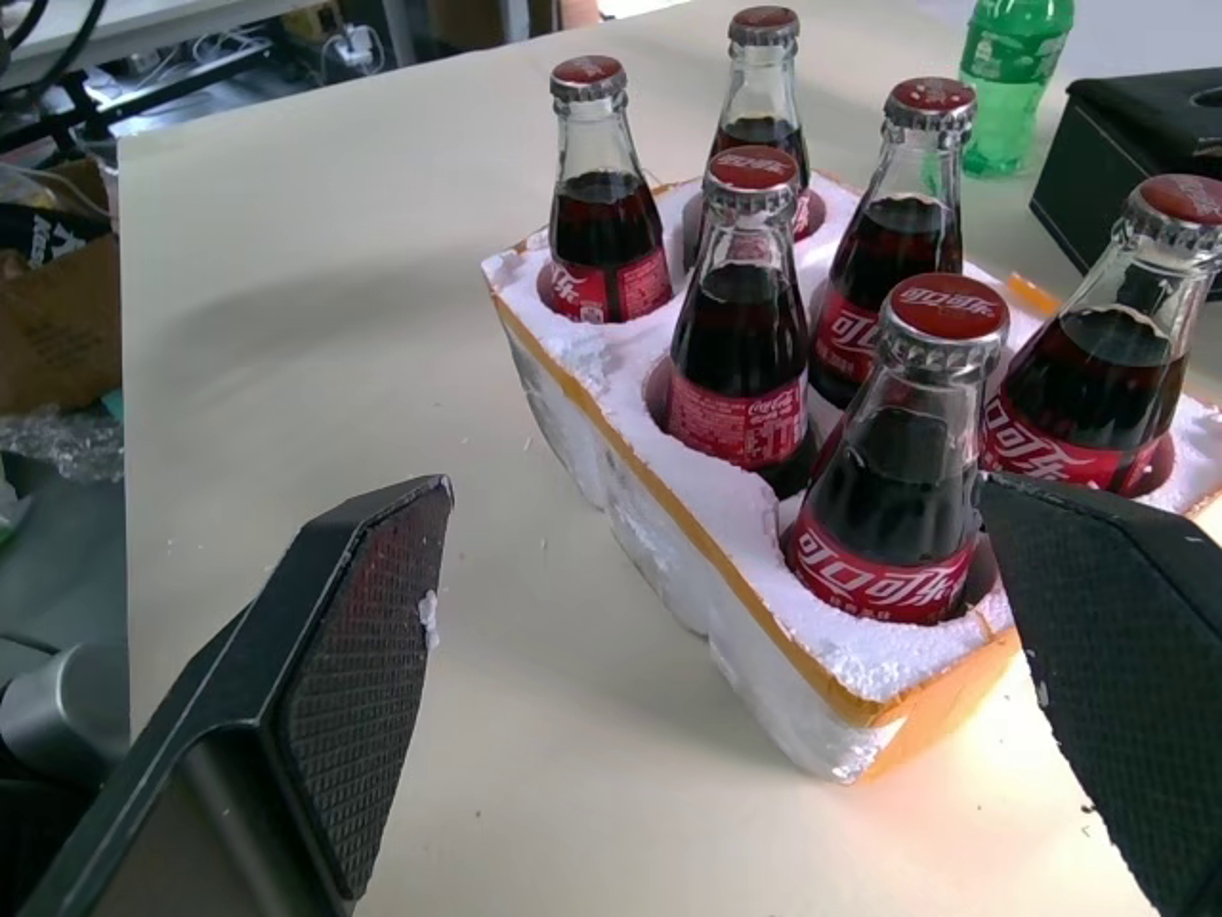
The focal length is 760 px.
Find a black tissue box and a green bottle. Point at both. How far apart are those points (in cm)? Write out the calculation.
Black tissue box: pixel (1148, 125), depth ≈ 40.4 cm
Green bottle: pixel (1016, 77), depth ≈ 49.8 cm
Gap in the image plane ≈ 7.7 cm
Depth gap = 49.8 - 40.4 = 9.4 cm
Total distance = √(gap in the image plane² + depth gap²) = √(7.7² + 9.4²) = 12.2 cm
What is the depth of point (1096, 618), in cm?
7.7
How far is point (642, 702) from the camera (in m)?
0.295
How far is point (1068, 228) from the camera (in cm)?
47.0
